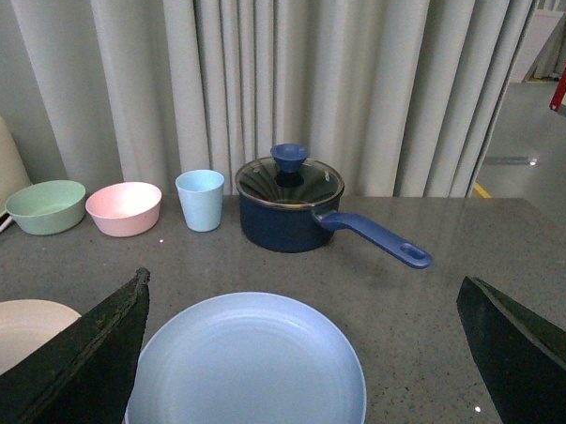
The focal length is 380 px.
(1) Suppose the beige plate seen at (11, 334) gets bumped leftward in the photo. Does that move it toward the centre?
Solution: no
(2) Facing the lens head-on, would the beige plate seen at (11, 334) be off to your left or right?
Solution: right
